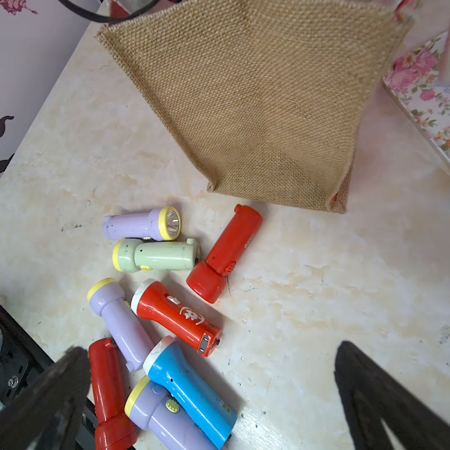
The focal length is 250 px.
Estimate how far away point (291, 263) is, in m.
0.319
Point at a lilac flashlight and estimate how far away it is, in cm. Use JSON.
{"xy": [157, 224], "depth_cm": 35.0}
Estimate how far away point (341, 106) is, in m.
0.173
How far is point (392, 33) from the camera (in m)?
0.107
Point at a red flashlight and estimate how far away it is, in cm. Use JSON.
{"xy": [207, 277], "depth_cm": 30.8}
